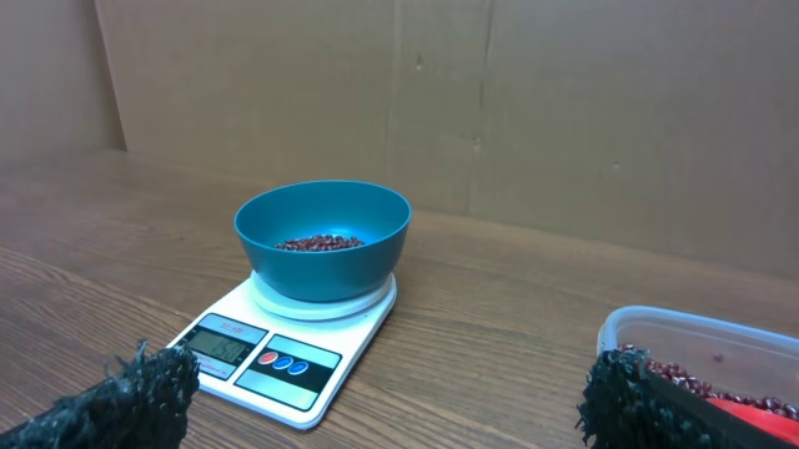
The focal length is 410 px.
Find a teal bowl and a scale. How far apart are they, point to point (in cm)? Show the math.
Teal bowl: at (340, 207), depth ≈ 47.3 cm
Scale: at (279, 344), depth ≈ 34.3 cm
Offset across the image ≈ 12.6 cm
Depth offset = 47.3 − 34.3 = 13.0 cm
Straight-line distance = √(offset across the image² + depth offset²) = √(12.6² + 13.0²) = 18.1 cm
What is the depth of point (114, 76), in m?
0.869
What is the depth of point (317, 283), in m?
0.341
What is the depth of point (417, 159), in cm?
65.6
